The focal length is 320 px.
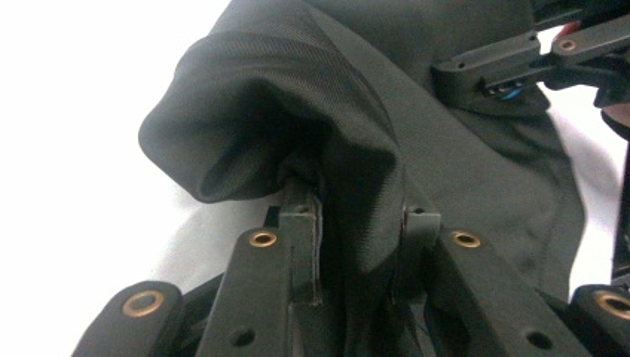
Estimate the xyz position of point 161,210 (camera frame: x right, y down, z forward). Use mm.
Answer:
(-54, 11, 113)

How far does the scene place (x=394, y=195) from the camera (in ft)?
0.25

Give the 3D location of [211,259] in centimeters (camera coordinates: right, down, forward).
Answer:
(-3.7, 2.8, 11.4)

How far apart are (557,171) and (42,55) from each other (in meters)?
0.28

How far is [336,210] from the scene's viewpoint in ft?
0.27

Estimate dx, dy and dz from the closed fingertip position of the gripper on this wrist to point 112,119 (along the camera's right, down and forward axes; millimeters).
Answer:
(-84, -29, 4)

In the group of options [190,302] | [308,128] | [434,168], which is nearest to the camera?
[190,302]

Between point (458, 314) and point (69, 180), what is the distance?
121mm

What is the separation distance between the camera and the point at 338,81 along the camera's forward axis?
80mm

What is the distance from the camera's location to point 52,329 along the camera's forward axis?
91 mm

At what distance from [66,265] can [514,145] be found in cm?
22.7

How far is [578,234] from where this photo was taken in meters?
0.20

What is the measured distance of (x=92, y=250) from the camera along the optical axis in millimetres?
101

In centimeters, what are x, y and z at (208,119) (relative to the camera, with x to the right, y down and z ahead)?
(-2.8, -1.6, 8.5)

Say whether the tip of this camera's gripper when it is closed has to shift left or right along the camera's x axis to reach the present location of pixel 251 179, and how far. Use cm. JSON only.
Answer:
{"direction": "left", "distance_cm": 2.8}

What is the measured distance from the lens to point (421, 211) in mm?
77

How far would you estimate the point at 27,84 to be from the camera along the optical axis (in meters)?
0.11

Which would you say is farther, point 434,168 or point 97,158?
point 434,168

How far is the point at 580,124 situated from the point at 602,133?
0.03 m

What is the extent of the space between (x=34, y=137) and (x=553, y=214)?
258 millimetres

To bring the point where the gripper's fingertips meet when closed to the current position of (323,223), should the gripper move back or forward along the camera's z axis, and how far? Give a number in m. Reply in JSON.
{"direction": "back", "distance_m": 0.027}

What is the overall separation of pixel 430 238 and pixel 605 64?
0.12 meters

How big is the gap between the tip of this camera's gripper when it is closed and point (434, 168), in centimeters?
6.8

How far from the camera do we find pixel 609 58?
12.4 cm

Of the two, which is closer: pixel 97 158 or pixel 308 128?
pixel 308 128

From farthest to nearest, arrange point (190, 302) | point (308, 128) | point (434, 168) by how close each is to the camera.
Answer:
point (434, 168)
point (308, 128)
point (190, 302)
